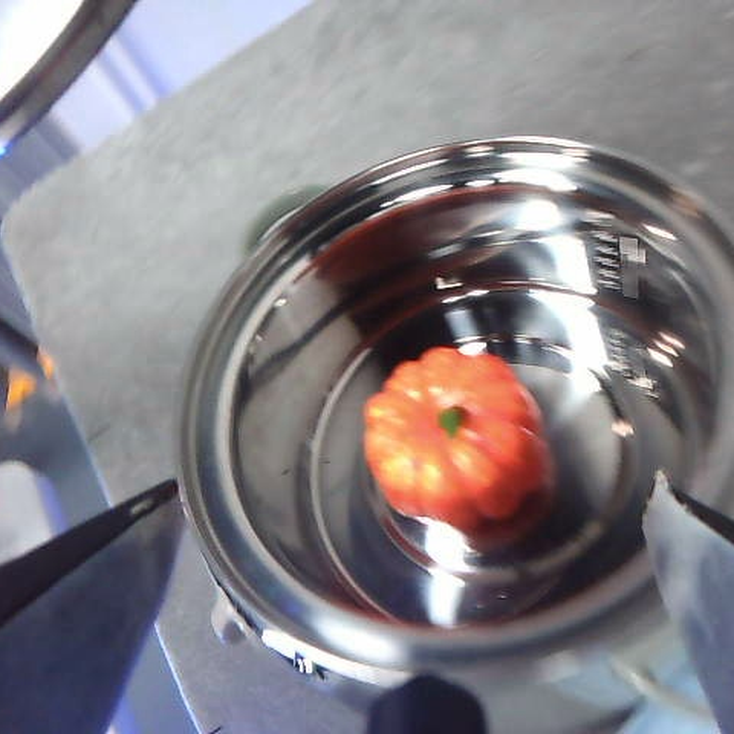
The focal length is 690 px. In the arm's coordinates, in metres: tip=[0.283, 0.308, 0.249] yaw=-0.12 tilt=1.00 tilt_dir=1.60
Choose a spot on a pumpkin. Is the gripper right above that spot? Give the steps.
Pumpkin: at (454, 431)
Where the gripper would land: (484, 634)
Gap right in the picture ≈ -0.010 m
Gap up in the picture ≈ 0.084 m
Picture right, in the arm's axes = (cos(yaw), sin(yaw)) = (cos(-0.12), sin(-0.12)) = (0.993, -0.120)
Picture up, in the arm's axes = (-sin(yaw), cos(yaw)) = (0.120, 0.993)
Move = gap right × picture right + gap up × picture up = -0.010 × (0.993, -0.120) + 0.084 × (0.120, 0.993) = (0.000, 0.085) m
Target = tip + move = (0.283, 0.308) + (0.000, 0.085) = (0.283, 0.393) m
Length of the move = √(0.000² + 0.085²) = 0.085 m
Lined up (within 0.02 m)? 0.085 ≥ 0.02, so no
